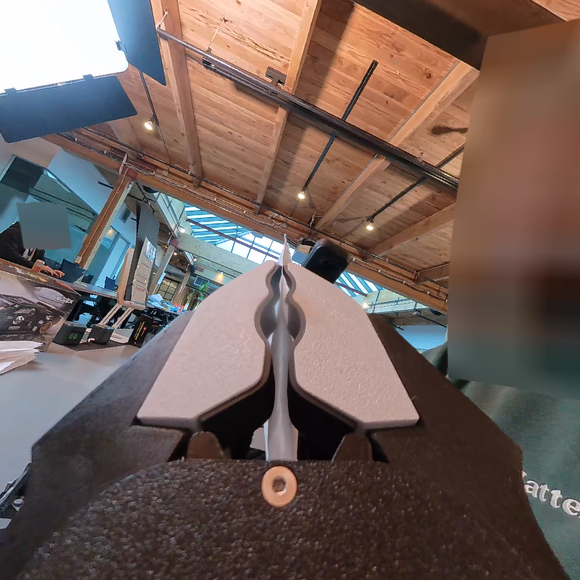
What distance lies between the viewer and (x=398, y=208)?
4310mm

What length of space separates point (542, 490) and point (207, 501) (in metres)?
0.305

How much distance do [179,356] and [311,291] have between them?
0.049 metres

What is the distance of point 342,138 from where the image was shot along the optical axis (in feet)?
11.117

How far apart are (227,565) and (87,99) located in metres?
0.734

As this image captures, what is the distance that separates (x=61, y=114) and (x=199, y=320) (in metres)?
0.682

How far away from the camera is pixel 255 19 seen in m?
2.469

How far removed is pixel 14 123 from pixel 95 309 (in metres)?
4.581

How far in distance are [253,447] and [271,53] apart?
10.939ft

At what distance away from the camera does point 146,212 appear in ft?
4.212

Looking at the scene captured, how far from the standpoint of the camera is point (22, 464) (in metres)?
0.272

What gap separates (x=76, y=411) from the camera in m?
0.064

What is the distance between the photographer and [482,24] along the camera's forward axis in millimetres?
1422

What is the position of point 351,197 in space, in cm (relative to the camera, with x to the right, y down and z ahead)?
(84.9, -129.6, 404.2)

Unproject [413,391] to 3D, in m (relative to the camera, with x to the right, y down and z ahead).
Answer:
(0.030, 0.024, 0.071)

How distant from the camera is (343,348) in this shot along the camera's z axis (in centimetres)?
8.2

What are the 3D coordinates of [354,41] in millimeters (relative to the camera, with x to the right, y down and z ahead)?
(525, -2047, 2367)

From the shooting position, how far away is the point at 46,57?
453 millimetres
